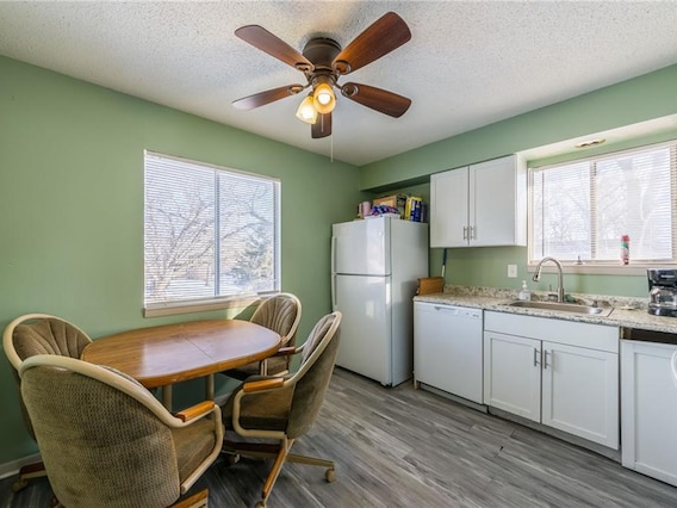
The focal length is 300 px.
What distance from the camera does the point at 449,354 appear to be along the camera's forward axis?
2713 mm

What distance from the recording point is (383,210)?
3312 mm

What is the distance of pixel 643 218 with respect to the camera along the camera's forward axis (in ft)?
7.66

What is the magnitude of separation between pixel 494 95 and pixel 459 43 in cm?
75

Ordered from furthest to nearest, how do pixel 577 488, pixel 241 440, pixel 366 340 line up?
pixel 366 340, pixel 241 440, pixel 577 488

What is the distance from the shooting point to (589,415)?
2026 millimetres

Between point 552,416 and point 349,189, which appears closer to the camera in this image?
point 552,416

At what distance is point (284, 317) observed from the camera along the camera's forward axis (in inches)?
98.1

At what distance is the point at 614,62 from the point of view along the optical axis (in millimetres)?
1925

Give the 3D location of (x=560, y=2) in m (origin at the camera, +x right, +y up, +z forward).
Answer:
(1.04, 1.18, 1.46)

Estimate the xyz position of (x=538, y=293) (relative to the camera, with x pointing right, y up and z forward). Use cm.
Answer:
(176, -36, 274)

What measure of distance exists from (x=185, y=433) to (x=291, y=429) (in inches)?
19.9

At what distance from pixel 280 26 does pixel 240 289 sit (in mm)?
2063

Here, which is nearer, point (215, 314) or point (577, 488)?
point (577, 488)

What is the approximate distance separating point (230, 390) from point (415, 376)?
69.8 inches

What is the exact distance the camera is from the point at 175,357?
155cm

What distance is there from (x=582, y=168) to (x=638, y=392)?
1744 mm

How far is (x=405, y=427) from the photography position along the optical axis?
2.29 meters

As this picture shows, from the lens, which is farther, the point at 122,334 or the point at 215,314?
the point at 215,314

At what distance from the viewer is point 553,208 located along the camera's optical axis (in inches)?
110

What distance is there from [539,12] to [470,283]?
2.28 metres

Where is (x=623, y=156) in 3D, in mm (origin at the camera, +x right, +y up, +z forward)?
(2192, 750, 2426)

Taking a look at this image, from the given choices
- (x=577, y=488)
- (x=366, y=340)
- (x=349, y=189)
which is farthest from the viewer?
(x=349, y=189)
